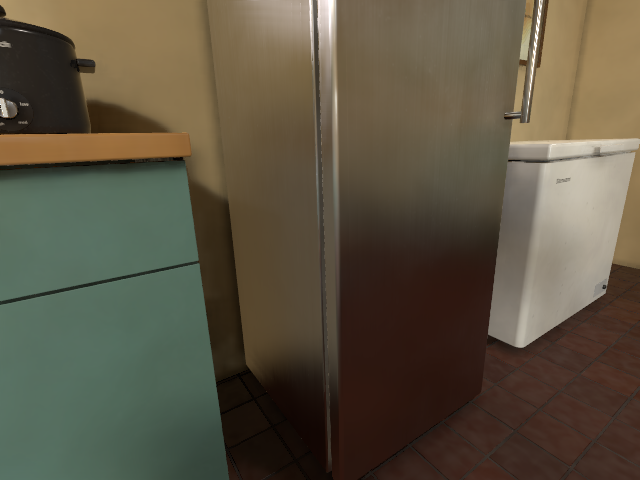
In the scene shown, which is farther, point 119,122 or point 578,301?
point 578,301

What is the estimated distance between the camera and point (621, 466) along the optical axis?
0.930 m

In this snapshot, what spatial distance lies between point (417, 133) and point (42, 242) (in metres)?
0.680

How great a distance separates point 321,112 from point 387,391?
68.3cm

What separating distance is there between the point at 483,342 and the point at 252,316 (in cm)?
76.7

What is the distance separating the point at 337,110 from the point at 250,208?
496mm

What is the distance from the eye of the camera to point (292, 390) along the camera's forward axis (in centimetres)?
99.8

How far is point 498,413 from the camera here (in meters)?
1.123

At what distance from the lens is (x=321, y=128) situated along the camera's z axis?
64.4 cm

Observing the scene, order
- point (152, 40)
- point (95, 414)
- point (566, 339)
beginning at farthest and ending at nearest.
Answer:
point (566, 339)
point (152, 40)
point (95, 414)

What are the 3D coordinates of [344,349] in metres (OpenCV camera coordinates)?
(0.054, 0.239, 0.743)

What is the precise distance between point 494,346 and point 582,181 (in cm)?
76.9

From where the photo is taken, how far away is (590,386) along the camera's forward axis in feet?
4.033

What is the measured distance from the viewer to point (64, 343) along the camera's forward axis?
490 millimetres

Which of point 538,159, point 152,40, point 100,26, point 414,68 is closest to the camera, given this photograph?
point 414,68

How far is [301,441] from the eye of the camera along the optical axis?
104.3cm

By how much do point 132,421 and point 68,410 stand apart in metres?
0.098

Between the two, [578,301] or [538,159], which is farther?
[578,301]

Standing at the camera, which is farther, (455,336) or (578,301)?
(578,301)

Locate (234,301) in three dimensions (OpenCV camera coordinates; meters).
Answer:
(-0.324, 0.233, 1.289)

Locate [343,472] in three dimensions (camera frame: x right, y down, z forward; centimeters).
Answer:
(5.8, 57.1, 83.4)

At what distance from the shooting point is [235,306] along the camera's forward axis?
129.6 cm

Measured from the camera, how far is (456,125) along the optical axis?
2.597 feet
